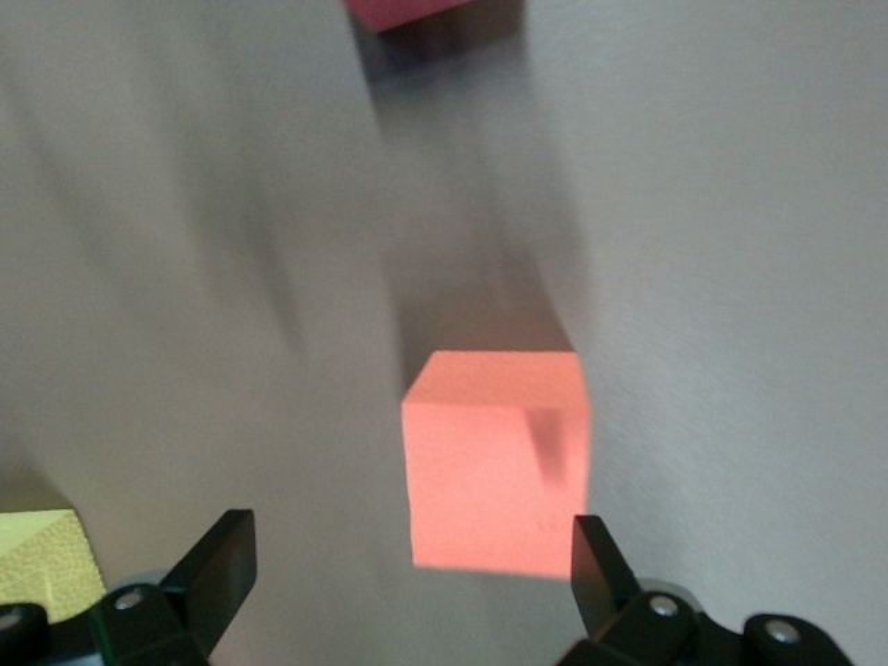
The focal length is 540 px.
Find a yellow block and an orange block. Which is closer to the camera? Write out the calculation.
Yellow block: pixel (47, 562), depth ≈ 26.7 cm
Orange block: pixel (497, 422), depth ≈ 17.2 cm
Comparison: 17.2 < 26.7
Answer: orange block
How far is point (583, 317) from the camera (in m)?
0.218
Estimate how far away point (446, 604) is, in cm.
26.1
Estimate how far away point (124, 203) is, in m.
0.238
